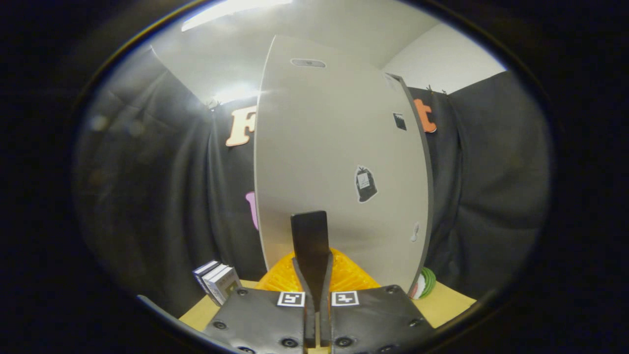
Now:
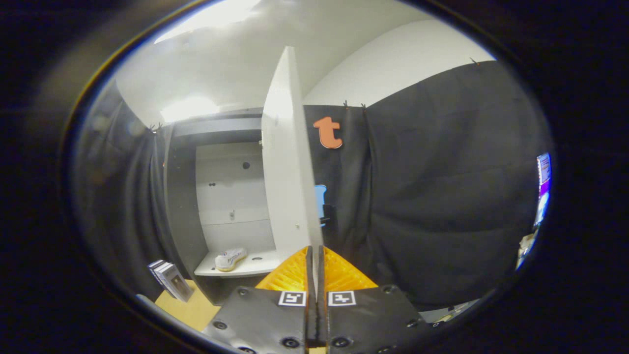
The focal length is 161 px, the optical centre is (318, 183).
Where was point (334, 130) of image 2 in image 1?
[427, 113]
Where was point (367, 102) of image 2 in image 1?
[448, 89]
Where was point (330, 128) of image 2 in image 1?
[423, 110]
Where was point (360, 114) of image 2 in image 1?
[445, 101]
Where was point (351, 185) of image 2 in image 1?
[446, 174]
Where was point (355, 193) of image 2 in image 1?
[449, 183]
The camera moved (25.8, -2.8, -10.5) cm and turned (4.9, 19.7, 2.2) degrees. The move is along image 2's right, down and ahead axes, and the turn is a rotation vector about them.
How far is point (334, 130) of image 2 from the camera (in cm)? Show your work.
Same point in image 1: (427, 113)
Lens distortion: too large to triangulate
Depth ≈ 110.4 cm
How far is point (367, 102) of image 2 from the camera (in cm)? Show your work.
Same point in image 1: (448, 89)
Lens distortion: too large to triangulate
Depth ≈ 121.0 cm
